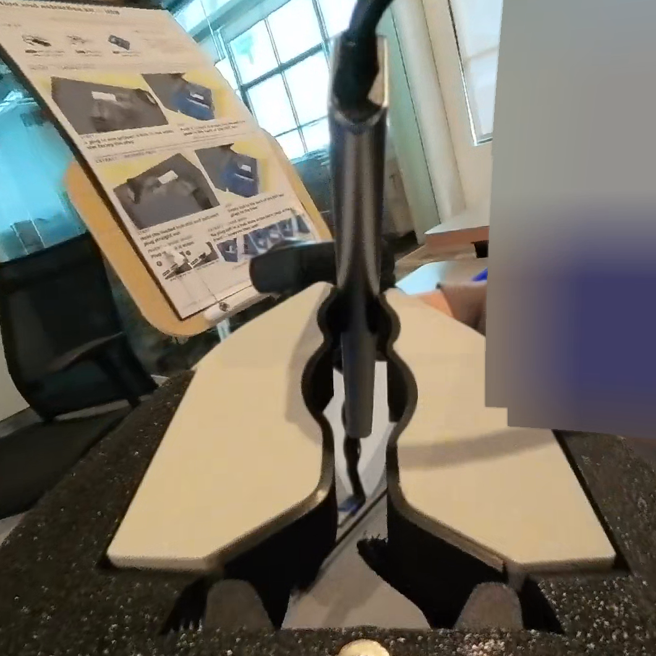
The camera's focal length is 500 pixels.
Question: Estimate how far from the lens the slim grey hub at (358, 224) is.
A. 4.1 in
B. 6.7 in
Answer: A.

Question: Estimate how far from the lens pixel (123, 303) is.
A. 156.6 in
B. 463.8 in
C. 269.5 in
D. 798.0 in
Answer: A.

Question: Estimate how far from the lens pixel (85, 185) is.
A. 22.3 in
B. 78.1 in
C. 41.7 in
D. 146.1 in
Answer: A.

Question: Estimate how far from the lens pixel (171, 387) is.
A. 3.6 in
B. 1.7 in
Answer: A.

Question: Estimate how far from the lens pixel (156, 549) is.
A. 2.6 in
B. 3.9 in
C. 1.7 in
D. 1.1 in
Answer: A.

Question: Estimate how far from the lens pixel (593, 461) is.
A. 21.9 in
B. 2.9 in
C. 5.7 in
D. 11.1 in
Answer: B.

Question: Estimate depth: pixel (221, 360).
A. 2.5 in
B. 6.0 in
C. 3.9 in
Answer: C.

